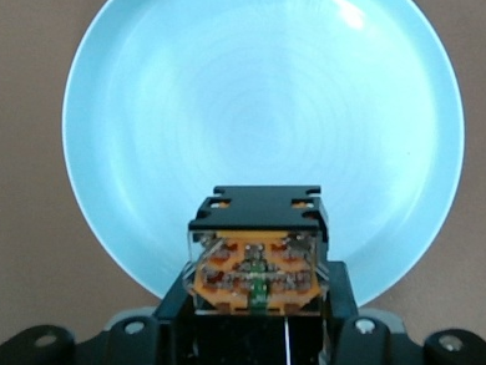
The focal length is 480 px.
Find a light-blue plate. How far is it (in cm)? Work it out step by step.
Location: (258, 57)
Edges: (64, 108), (463, 123)
Apparent size = √((463 - 64)² + (123 - 108)²) = 399 px
True size ≈ 18.4 cm
Depth = focal length × true size / apparent size = 480 × 18.4 / 399 = 22.1 cm
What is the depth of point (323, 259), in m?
0.134
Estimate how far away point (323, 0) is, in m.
0.226
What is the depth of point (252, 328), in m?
0.127
